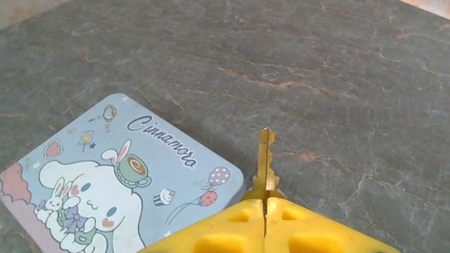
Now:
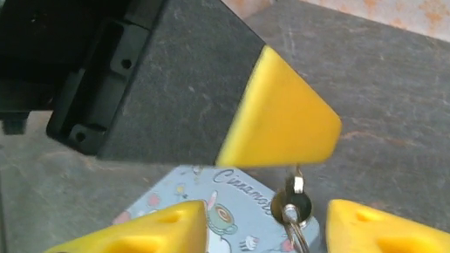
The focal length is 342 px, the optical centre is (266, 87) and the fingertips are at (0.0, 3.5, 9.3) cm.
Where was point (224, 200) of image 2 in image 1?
[138, 150]
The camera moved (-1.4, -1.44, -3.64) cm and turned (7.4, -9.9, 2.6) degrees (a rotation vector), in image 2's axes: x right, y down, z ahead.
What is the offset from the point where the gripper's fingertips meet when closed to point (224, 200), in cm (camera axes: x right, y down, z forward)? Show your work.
Match in image 1: (138, 150)
Lens distortion: small
Corrected for the turn = (138, 150) rotated by (-7.4, 9.9, -2.6) degrees = (203, 197)
Disparity in x = 203 − 224 = -21 px
Pixels from centre = 203 − 266 = -63 px
Depth = (focal length × move right − pixels from centre × move ahead) ÷ disparity = (342 × (-1.4) − (-63) × (-3.64)) ÷ (-21) = (-478.8 − 229.32) ÷ (-21) = -708.12 ÷ (-21) = 33.7 cm
Right of the camera = (x − centre x) × depth ÷ focal length = (224 − 266) × 33.7 ÷ 342 = -4.1 cm
Down from the camera = (y − centre y) × depth ÷ focal length = (200 − 87) × 33.7 ÷ 342 = 11.1 cm
Offset = (right, down, depth) − fingertips = (-4.1, 11.1, 33.7) − (0.0, 3.5, 9.3) = (-4.1, 7.6, 24.4) cm
Would closing now pinch that exact spot? no
